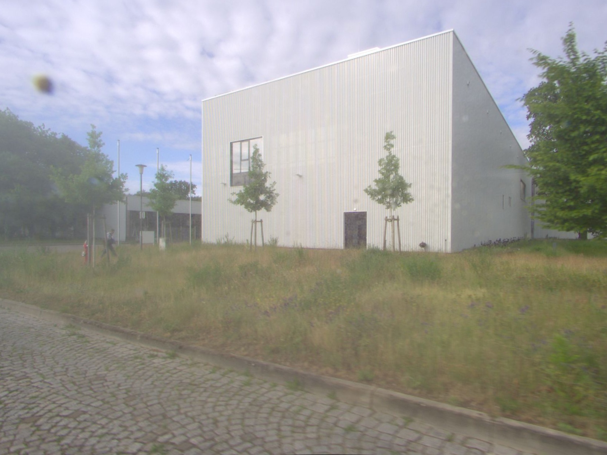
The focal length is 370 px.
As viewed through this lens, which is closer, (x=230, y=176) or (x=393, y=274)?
(x=393, y=274)

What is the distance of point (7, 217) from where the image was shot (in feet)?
144

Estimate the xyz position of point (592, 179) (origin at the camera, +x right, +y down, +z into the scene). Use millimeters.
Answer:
(4862, -782, 5995)

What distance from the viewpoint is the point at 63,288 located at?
9202 millimetres

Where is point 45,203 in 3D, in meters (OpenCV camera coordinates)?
(-27.62, -2.52, 41.88)

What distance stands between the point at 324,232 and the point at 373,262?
19.2m

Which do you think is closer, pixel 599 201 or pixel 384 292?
pixel 599 201

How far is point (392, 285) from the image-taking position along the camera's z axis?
8.85m

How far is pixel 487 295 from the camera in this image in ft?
22.9

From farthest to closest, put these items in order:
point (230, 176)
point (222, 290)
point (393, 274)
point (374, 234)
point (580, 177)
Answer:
point (230, 176)
point (374, 234)
point (393, 274)
point (222, 290)
point (580, 177)

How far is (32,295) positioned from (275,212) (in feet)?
81.2

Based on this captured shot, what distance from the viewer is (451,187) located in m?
24.2

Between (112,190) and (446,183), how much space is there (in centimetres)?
1942

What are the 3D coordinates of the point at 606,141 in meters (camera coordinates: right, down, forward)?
(4.90, -1.34, 5.76)

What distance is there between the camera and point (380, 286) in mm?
8501

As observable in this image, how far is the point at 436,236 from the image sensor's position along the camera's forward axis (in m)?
24.7

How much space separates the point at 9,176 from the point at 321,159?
31839mm

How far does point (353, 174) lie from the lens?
28633 millimetres

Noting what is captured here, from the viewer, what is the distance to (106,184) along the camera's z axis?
14.2m

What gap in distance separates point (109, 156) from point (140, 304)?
31.8 feet

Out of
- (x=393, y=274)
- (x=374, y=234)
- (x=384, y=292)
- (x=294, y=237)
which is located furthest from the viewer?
(x=294, y=237)

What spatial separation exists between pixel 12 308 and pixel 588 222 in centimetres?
1131

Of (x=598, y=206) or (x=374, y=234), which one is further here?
(x=374, y=234)
